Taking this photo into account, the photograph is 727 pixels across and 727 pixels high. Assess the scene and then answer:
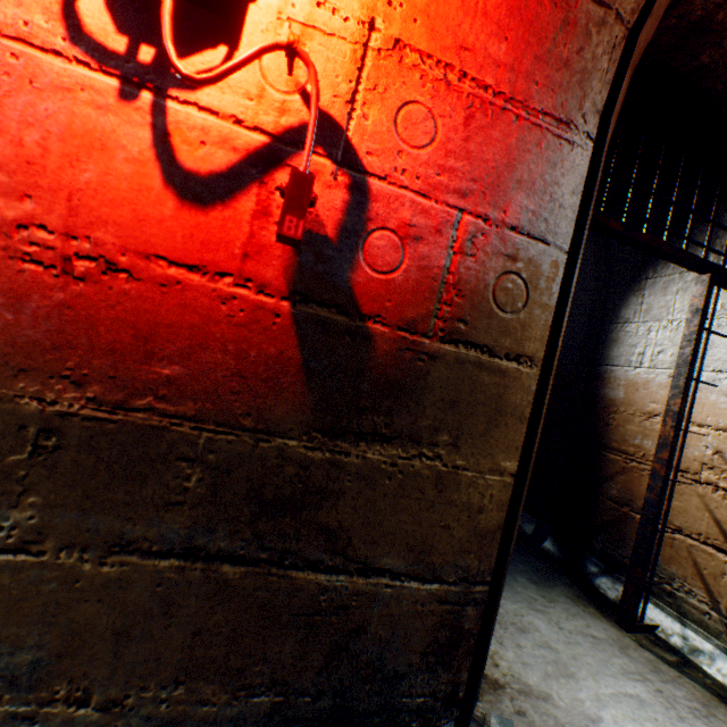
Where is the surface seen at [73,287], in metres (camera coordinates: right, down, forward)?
(-0.59, -0.15, 0.74)

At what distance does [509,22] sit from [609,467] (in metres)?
2.81

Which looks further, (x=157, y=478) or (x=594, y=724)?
(x=594, y=724)

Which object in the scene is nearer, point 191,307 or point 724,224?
point 191,307

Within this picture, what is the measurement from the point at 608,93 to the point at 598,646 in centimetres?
247

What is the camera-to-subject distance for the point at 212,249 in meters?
0.80

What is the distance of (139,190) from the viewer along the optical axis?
30.0 inches

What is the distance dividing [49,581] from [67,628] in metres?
0.11

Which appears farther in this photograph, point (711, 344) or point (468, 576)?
point (711, 344)

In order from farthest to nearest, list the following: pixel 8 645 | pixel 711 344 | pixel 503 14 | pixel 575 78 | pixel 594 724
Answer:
pixel 711 344
pixel 594 724
pixel 575 78
pixel 503 14
pixel 8 645

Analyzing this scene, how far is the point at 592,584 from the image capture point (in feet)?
8.27

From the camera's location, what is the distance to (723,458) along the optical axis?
207cm

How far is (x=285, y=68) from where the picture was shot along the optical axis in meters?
0.82

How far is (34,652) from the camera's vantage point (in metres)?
0.76

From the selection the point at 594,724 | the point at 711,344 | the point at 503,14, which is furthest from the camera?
the point at 711,344

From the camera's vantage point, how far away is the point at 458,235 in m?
0.95

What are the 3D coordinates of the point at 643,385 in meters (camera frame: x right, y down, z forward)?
(2.00, 0.16, 2.59)

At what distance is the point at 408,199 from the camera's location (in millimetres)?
911

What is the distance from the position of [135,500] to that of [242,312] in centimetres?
47

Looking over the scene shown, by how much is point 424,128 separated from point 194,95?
53cm

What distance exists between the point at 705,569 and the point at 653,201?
206 centimetres

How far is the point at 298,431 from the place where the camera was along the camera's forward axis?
0.87 meters

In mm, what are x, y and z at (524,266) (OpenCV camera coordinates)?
(444, -268, 1005)
